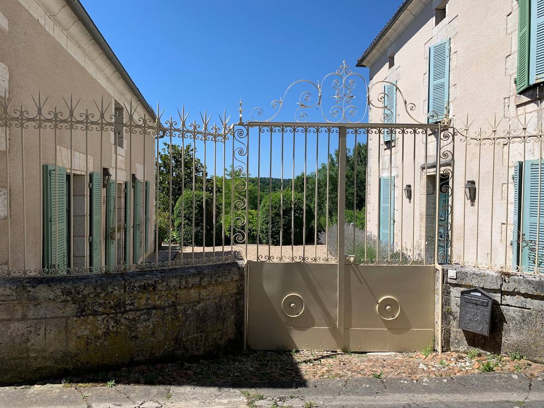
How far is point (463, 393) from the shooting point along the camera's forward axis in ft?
10.4

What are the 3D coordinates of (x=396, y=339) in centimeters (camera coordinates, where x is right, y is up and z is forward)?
(132, -143, 414)

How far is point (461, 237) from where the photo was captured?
20.8 ft

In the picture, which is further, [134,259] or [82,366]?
[134,259]

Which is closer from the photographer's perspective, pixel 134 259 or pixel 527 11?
pixel 527 11

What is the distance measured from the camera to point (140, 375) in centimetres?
336

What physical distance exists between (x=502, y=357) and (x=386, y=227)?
16.0ft

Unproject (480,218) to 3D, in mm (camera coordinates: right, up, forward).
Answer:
(3137, -222, 5910)

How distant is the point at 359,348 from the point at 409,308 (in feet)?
2.23

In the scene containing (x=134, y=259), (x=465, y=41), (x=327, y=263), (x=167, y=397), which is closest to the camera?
(x=167, y=397)

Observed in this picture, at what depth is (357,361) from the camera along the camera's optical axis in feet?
12.8

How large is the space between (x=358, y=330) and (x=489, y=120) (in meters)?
3.71

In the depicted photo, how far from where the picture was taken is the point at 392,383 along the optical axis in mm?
3311

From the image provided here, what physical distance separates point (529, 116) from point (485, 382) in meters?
3.39

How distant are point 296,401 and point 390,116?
7071mm

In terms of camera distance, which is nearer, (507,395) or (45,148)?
(507,395)

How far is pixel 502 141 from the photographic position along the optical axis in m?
5.32

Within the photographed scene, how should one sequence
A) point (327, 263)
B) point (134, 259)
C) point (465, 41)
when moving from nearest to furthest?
point (327, 263)
point (465, 41)
point (134, 259)

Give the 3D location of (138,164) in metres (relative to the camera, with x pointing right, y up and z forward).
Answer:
(-3.27, 0.96, 9.63)

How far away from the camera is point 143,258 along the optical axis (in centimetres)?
341

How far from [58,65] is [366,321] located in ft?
15.1

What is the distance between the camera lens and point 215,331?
3.89 metres

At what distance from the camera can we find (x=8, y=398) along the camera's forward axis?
292 centimetres
